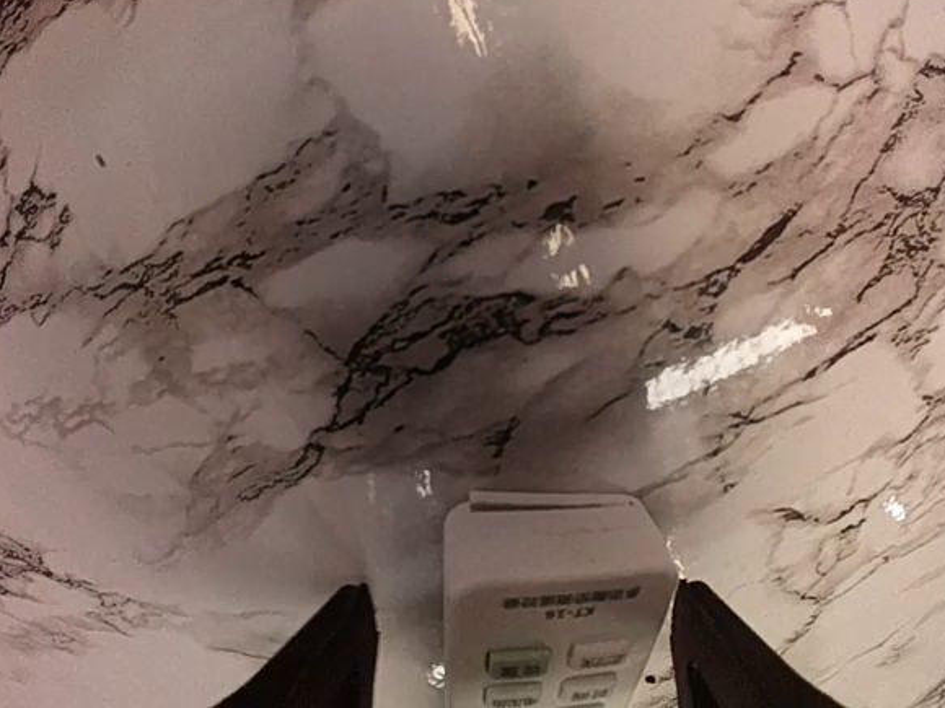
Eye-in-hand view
In the eye-in-hand camera, the up/down gap between the gripper's aim and the remote control located at (559,578) is 1 inch up.
